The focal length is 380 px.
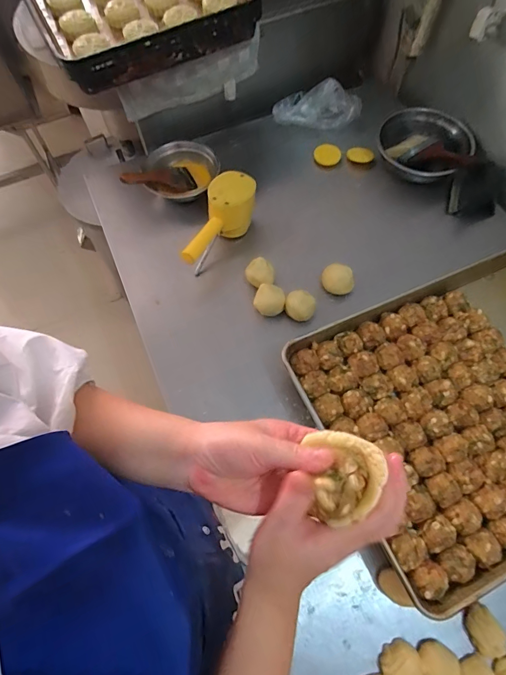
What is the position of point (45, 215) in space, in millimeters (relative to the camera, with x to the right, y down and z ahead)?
(-940, -554, 1719)

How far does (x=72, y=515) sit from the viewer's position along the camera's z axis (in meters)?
0.207

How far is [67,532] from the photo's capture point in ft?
0.640

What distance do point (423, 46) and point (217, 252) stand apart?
660mm

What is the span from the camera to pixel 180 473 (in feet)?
1.035

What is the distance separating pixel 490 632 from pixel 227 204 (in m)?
0.743

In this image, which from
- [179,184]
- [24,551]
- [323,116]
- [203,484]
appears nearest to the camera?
[24,551]

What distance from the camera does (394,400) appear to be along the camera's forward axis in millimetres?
579

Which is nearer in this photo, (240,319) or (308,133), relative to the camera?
(240,319)

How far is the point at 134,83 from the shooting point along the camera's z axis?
73.9 centimetres

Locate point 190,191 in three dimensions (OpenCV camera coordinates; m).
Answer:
(-0.135, -0.314, 0.815)

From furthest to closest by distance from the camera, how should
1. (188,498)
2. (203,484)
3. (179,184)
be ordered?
1. (179,184)
2. (188,498)
3. (203,484)

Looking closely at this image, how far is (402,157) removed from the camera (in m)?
0.831

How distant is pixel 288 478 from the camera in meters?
0.272

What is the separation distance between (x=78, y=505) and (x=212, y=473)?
0.370 feet

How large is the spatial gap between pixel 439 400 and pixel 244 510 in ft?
1.338

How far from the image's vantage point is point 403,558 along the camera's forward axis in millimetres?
485

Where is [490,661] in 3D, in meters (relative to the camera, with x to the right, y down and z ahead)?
(0.305, 0.416, 0.487)

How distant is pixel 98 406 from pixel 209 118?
914 millimetres

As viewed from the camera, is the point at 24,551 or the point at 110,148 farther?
the point at 110,148

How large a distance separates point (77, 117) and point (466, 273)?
224.9cm

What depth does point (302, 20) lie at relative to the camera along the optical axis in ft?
2.814

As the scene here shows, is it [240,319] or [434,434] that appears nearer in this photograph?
[434,434]
